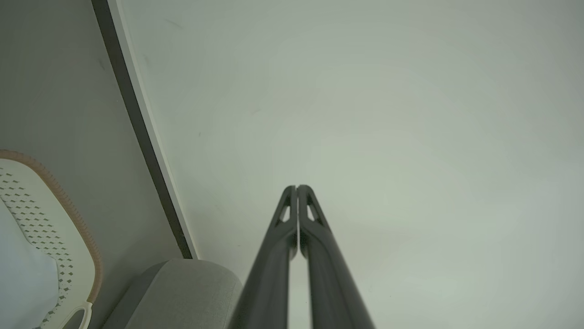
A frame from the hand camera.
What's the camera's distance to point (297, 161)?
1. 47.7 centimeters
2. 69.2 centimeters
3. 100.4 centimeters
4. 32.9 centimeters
2.
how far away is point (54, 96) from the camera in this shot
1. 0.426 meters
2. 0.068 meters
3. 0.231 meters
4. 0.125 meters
1.
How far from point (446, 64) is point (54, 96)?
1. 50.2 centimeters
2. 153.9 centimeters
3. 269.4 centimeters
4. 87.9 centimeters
4.
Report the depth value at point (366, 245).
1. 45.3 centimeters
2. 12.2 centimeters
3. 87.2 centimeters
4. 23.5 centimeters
3.
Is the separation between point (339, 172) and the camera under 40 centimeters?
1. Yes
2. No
2.
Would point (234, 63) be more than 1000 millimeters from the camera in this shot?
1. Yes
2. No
2.
